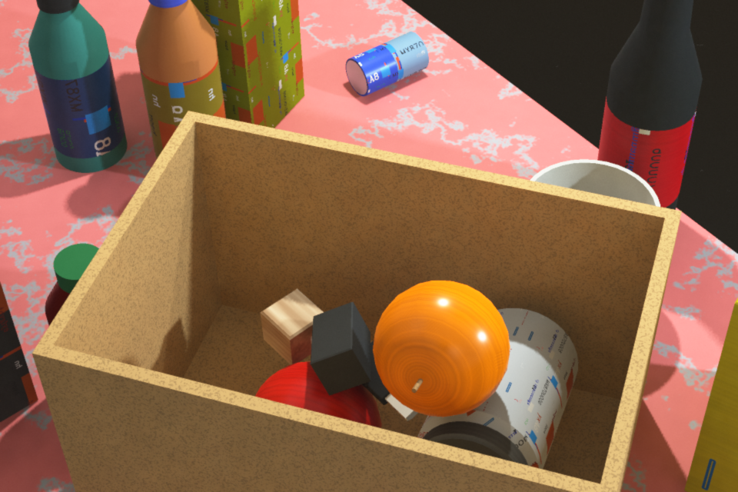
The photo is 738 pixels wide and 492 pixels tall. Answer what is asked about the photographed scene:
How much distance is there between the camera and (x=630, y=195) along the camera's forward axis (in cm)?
89.6

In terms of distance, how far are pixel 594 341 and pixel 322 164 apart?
8.01 inches

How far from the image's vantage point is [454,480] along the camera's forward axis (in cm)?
63.9

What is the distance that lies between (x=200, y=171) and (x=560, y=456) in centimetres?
28.7

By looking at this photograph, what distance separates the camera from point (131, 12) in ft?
3.836

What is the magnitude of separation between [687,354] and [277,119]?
1.227 feet

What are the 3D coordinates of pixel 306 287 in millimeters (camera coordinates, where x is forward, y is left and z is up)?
(881, 42, -28)

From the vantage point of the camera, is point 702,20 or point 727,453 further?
point 702,20

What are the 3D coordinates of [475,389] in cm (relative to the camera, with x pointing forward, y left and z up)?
(68.8, -5.5, -7.4)

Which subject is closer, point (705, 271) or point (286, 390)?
point (286, 390)

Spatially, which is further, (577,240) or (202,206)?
(202,206)

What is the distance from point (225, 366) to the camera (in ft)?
2.904

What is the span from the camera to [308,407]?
2.499 feet

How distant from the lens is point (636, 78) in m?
0.855

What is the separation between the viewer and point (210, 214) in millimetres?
859

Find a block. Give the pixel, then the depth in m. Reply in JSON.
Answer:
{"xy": [340, 348], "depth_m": 0.748}

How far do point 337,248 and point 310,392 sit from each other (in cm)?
11.4

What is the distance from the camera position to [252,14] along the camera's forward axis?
37.90 inches
